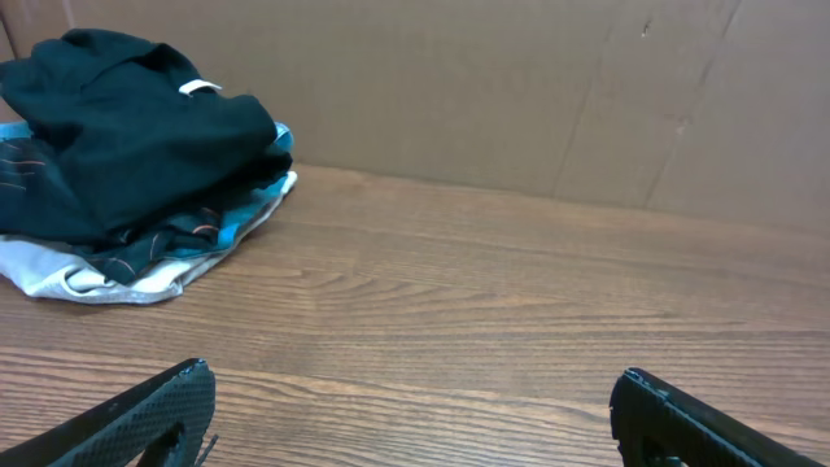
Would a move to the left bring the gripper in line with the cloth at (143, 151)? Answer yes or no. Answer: Yes.
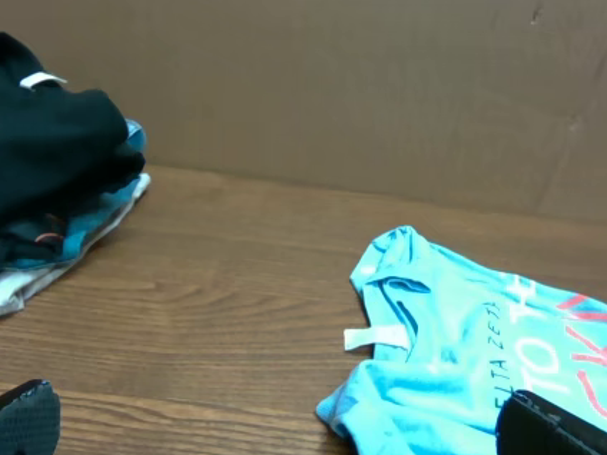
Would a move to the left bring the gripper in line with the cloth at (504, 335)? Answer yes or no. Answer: No.
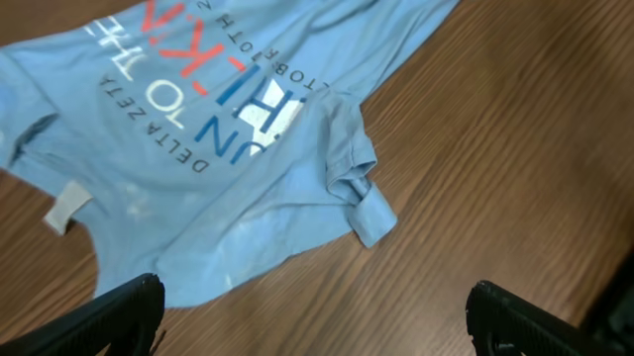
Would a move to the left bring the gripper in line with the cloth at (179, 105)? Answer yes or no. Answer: Yes.
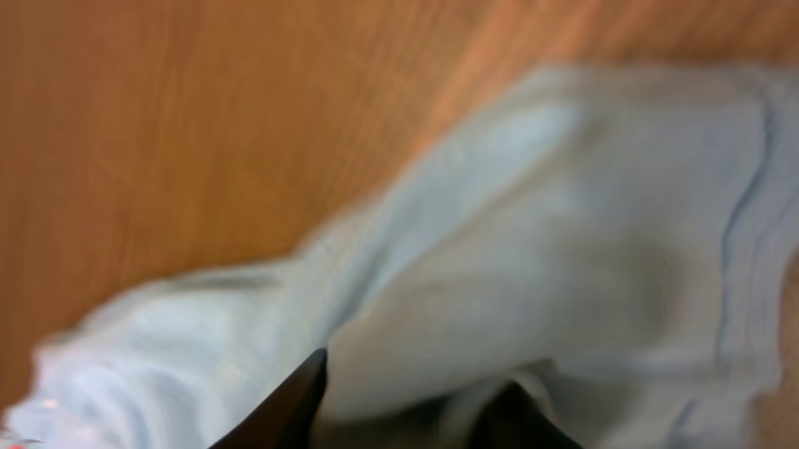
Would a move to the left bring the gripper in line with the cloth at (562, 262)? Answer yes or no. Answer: No.
